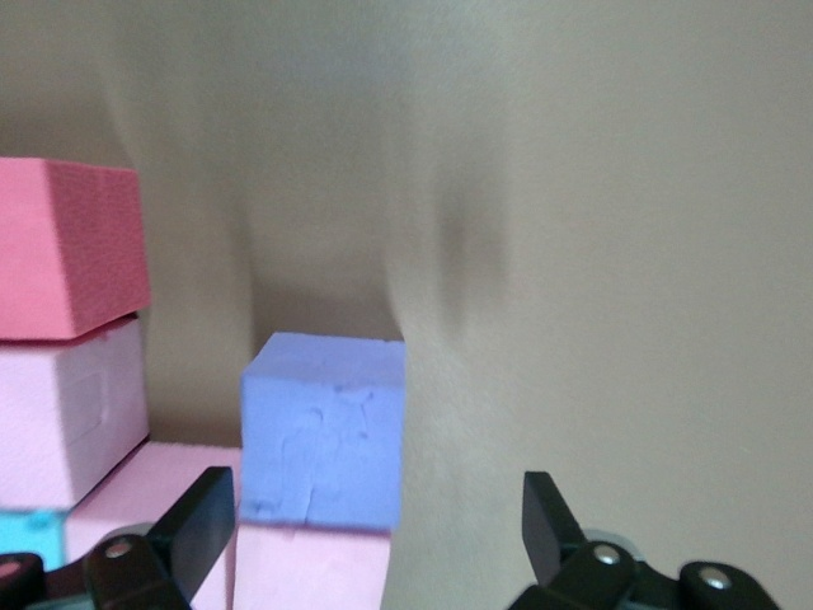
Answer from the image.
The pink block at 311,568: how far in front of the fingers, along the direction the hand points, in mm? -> The pink block at 311,568: 19 mm.
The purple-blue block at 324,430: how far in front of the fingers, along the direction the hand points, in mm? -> The purple-blue block at 324,430: 12 mm.
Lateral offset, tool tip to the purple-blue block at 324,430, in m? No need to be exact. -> From here, 0.02 m to the left.
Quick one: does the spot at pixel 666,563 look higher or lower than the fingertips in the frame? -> The spot at pixel 666,563 is lower in the frame.
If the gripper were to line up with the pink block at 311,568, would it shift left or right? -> Hmm, left.
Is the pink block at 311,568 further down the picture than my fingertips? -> Yes.
